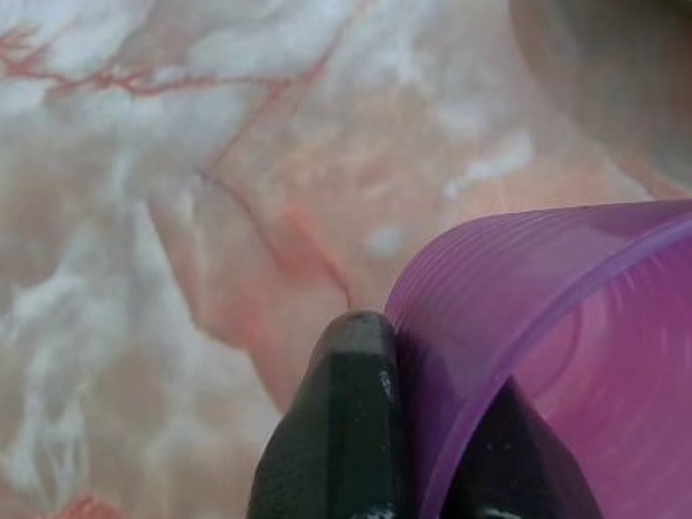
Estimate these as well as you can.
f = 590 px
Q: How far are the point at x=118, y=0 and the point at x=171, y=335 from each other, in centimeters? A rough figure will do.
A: 14 centimeters
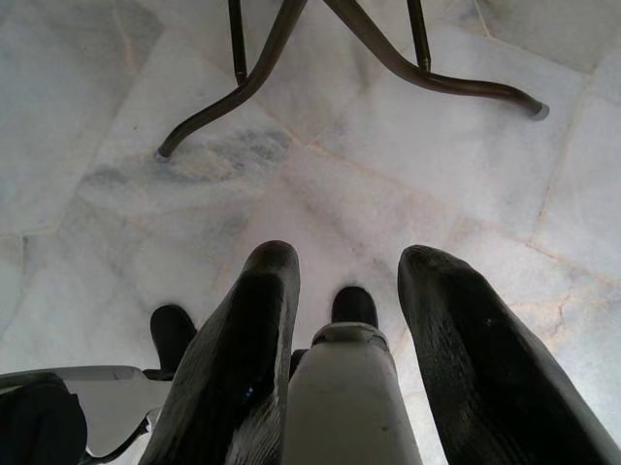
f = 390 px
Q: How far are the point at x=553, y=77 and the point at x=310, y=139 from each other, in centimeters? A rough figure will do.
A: 42 centimeters
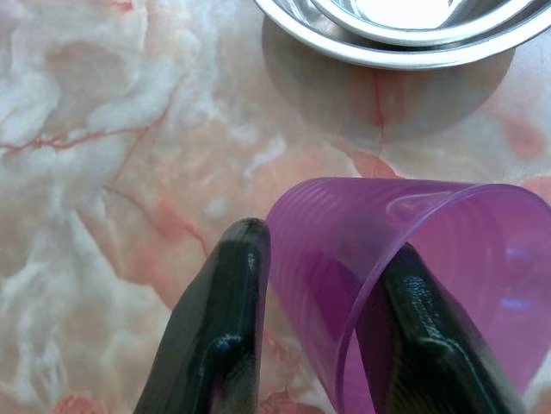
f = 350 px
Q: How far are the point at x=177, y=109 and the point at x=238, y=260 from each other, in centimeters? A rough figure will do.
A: 16 centimeters
